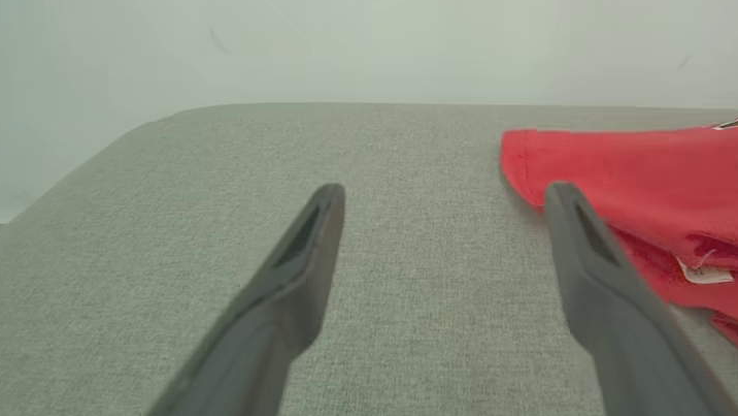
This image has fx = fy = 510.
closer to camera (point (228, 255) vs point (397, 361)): Point (397, 361).
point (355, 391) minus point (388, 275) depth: -5.0 cm.
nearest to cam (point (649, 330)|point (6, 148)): Point (649, 330).
